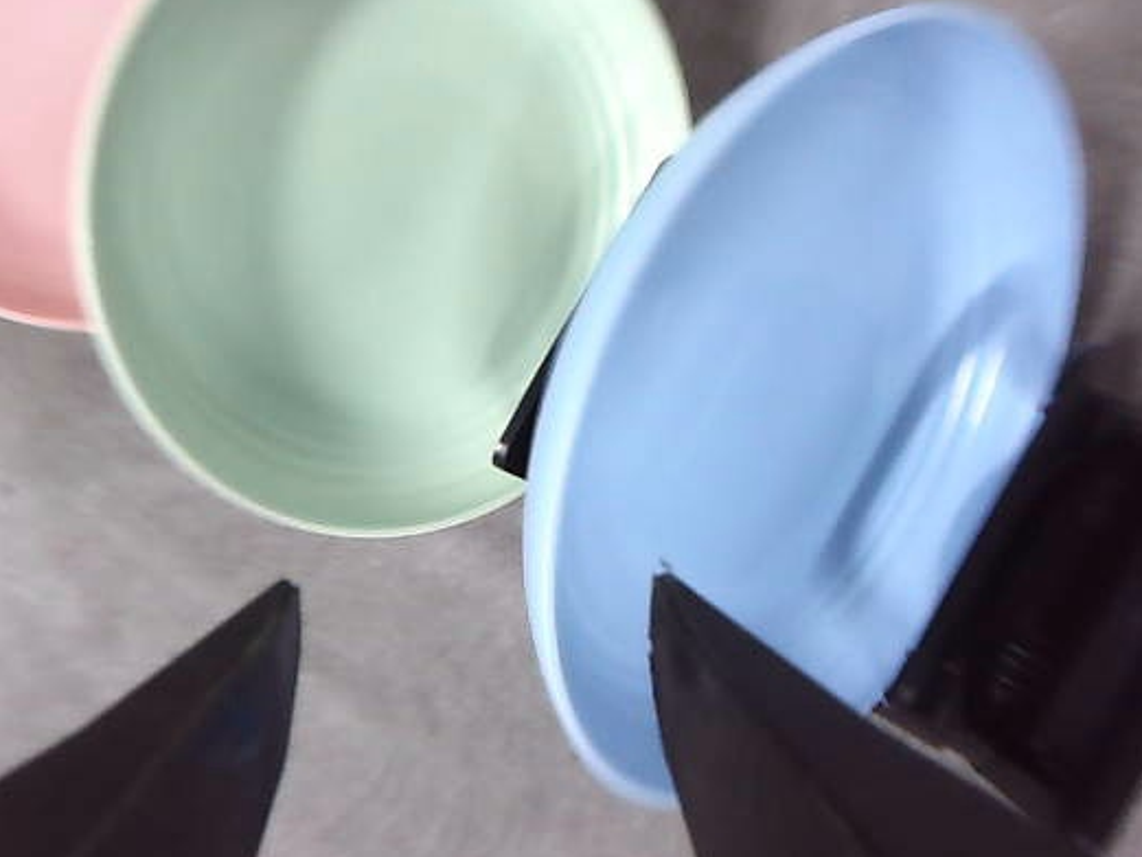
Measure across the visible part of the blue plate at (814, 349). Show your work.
Real size ≈ 17.9 cm
Edges: (587, 761), (997, 20)
Apparent size = √((997 − 587)² + (761 − 20)²) = 847 px
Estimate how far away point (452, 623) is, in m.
0.35
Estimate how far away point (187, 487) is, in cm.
39.7
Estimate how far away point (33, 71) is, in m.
0.35
